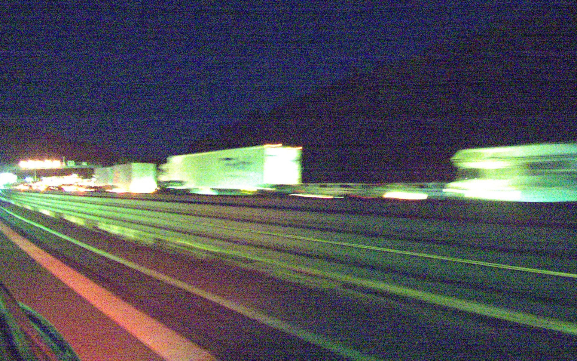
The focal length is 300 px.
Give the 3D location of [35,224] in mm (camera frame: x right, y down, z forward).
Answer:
(-9279, 1634, 11177)

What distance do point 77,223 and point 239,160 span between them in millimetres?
12662

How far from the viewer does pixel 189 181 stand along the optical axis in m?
26.8

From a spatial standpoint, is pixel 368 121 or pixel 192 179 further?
pixel 368 121

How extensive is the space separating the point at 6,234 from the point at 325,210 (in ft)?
35.6

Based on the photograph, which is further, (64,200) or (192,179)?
(192,179)

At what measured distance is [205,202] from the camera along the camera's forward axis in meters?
4.97

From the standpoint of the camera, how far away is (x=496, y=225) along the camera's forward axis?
7.33ft

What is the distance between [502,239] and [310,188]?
12.1 meters

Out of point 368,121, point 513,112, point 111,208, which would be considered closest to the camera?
point 111,208

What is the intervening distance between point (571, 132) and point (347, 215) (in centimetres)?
7016

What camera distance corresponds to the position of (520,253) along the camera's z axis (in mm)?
2134

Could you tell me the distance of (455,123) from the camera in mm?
66576

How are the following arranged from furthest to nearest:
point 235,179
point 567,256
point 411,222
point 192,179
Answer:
point 192,179 > point 235,179 > point 411,222 > point 567,256

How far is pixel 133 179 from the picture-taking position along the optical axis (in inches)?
1407

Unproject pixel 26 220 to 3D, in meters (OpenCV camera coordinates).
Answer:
(-10.75, 1.65, 12.52)

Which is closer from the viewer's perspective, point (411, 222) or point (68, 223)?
point (411, 222)

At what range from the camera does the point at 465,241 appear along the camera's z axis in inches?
94.4

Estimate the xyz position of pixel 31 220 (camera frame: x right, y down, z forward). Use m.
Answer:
(-10.19, 1.62, 12.08)

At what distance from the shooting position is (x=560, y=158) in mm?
13134

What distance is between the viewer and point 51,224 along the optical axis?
1068 cm

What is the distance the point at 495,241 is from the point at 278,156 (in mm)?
18473

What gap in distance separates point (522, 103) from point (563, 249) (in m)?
74.3
